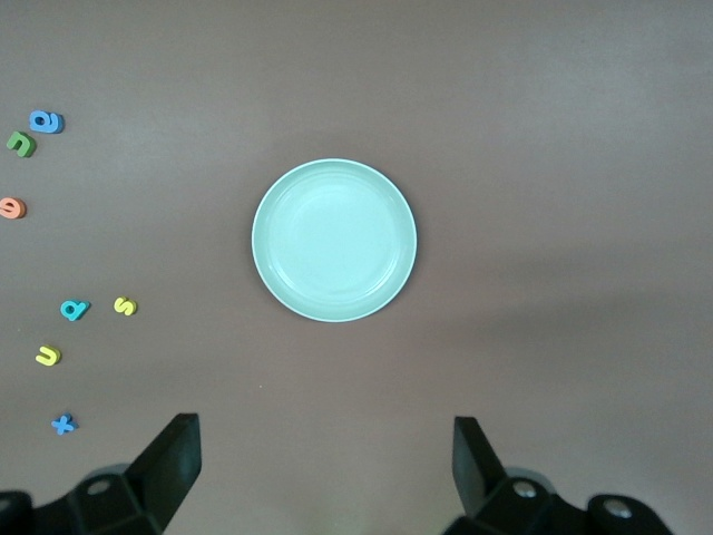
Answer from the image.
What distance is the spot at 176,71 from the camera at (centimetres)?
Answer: 50.4 cm.
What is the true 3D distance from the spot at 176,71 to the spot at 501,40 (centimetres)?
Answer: 38.3 cm.
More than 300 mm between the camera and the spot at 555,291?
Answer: Yes.
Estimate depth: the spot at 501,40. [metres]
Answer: 0.499 m.
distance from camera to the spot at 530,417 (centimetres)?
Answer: 59.4 cm.
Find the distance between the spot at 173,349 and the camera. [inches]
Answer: 22.6 in.
